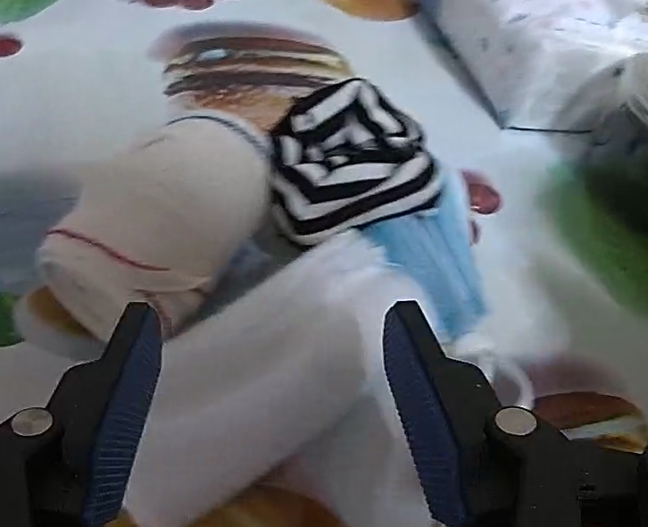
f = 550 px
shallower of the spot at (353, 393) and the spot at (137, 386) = the spot at (137, 386)
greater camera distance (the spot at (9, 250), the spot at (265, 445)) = the spot at (9, 250)
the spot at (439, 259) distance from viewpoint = 6.6 inches
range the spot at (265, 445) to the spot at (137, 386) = 1.9 inches
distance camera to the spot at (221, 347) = 5.6 inches
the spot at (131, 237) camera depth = 5.3 inches
